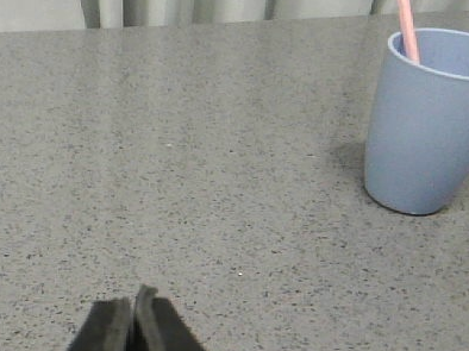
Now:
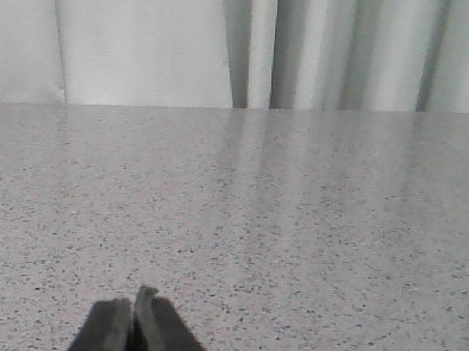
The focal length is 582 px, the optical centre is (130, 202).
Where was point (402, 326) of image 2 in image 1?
[226, 317]
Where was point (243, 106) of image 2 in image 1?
[96, 26]
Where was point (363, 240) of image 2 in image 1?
[201, 211]
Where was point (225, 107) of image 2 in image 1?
[77, 28]
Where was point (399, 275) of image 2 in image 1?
[228, 253]
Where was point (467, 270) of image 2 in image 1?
[287, 238]
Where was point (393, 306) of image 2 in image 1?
[220, 293]
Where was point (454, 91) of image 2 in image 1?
out of view
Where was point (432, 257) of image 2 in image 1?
[259, 225]
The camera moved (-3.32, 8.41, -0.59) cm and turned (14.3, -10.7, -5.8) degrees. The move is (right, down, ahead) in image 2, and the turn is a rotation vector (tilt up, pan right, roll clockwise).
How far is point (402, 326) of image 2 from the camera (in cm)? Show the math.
In image 1: (226, 317)
Lens distortion: small
Without the rotation = (226, 317) rotated by (-14.3, 10.7, 5.8) degrees = (335, 507)
Disparity in y = 507 - 326 = 181 px
Pixels from centre = 507 - 202 = 305 px
Depth = (focal length · move down - pixels from centre · move ahead) / disparity = (582 · 8.41 - 305 · (-0.59)) / 181 = (4894.62 - (-179.95)) / 181 = 5074.57 / 181 = 28.0 cm
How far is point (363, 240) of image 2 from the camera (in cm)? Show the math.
In image 1: (201, 211)
Lens distortion: small
Without the rotation = (201, 211) rotated by (-14.3, 10.7, 5.8) degrees = (312, 378)
Disparity in y = 378 - 240 = 138 px
Pixels from centre = 378 - 202 = 176 px
Depth = (focal length · move down - pixels from centre · move ahead) / disparity = (582 · 8.41 - 176 · (-0.59)) / 138 = (4894.62 - (-103.84)) / 138 = 4998.46 / 138 = 36.2 cm
